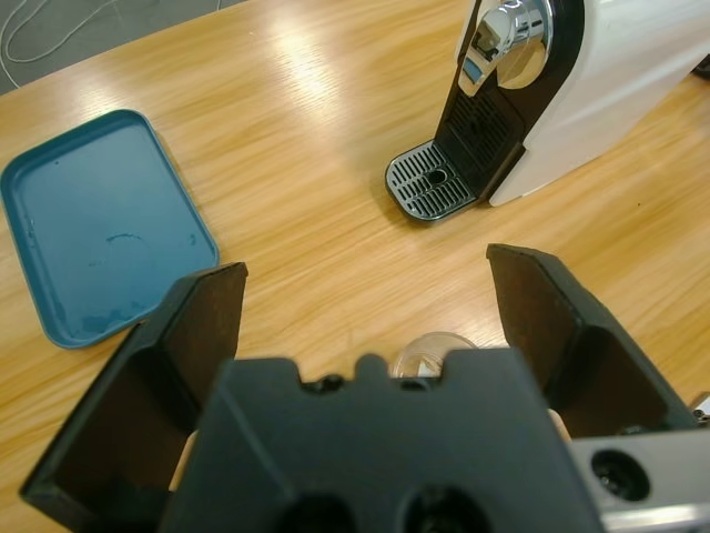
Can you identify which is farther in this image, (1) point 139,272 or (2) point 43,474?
(1) point 139,272

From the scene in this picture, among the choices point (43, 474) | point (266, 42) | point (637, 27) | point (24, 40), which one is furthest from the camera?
point (24, 40)

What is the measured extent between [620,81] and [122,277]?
0.454m

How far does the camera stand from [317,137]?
38.4 centimetres

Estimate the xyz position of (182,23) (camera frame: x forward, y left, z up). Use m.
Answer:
(0.423, 0.235, 0.344)

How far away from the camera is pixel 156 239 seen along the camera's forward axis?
33.8cm

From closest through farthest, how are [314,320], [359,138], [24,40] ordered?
[314,320] → [359,138] → [24,40]

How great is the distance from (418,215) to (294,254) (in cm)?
13.4

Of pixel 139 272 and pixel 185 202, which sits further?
pixel 185 202

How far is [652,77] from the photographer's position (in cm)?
24.9

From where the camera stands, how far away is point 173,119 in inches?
15.00

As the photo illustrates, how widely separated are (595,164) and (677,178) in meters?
0.106

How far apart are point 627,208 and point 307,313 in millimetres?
381

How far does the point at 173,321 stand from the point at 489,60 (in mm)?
240

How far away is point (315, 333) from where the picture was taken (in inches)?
12.64

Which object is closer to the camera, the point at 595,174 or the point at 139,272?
the point at 139,272

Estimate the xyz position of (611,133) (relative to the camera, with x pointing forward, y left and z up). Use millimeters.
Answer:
(330, -253, 156)

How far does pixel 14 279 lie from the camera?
0.320m

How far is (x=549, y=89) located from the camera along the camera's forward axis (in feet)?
0.706

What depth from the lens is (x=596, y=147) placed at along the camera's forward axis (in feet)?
1.132

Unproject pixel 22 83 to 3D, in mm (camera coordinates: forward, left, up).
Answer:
(1268, 1384, 830)

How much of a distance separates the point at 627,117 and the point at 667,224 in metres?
0.152

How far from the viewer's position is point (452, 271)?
0.346 metres
